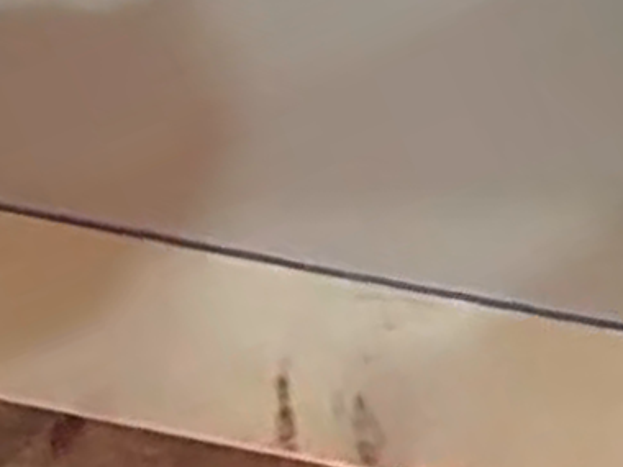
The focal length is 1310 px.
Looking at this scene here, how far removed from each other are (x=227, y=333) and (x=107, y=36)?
0.118 m

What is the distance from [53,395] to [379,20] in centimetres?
18.2

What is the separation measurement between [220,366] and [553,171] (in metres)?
0.141

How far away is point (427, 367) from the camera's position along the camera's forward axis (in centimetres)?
47.9

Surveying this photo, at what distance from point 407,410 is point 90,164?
14.2cm

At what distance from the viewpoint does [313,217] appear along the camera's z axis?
18.92 inches

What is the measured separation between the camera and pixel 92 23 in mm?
483

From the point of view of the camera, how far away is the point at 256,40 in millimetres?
487

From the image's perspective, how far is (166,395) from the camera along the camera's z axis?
1.533 feet

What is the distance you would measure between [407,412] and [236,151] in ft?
0.360

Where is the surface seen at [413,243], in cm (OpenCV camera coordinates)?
(3.6, 0.3, 48.4)

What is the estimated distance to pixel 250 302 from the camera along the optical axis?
474 millimetres

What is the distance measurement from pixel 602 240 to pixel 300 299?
0.112m

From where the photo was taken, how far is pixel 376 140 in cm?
48.6

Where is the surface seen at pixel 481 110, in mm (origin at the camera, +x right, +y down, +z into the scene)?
(62, -46, 494)

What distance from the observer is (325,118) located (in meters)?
0.485

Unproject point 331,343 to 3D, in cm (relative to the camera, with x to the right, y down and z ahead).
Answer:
(0.7, 3.9, 47.6)

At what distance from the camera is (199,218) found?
0.475 m
